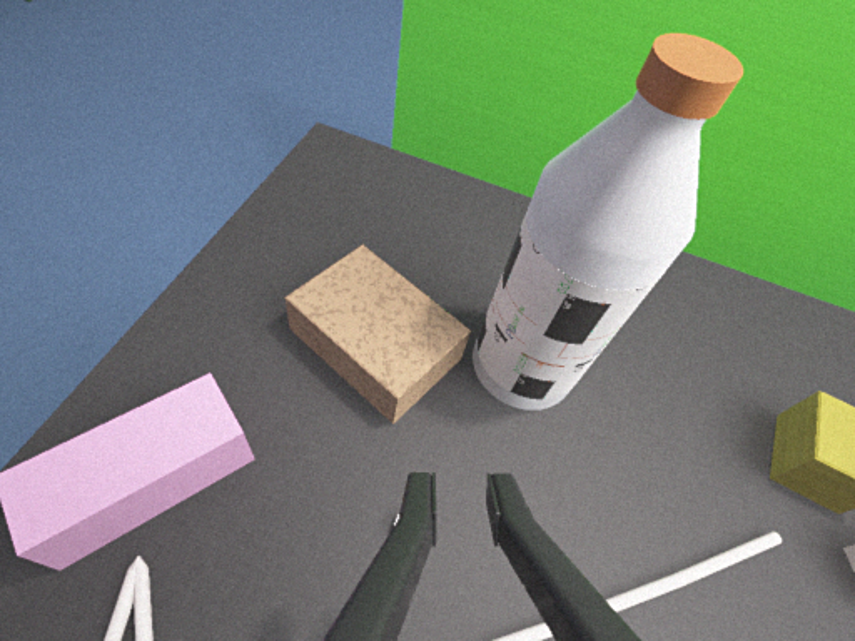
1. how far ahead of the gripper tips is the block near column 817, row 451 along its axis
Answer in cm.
The block near column 817, row 451 is 11.3 centimeters ahead.
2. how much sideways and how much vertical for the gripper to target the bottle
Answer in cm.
It needs 5.7 centimeters right and 7.7 centimeters up.
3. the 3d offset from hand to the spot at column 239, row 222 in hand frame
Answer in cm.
Shift 14.6 centimeters left, 7.4 centimeters up and 23.3 centimeters forward.
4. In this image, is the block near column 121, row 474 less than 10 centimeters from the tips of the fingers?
no
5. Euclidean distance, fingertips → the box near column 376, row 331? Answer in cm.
Looks like 14.5 centimeters.
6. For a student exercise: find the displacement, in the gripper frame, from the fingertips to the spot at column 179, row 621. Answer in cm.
Move 12.2 centimeters left, 9.8 centimeters down and 5.2 centimeters forward.
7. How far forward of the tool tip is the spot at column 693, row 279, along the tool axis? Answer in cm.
25.1 centimeters or so.
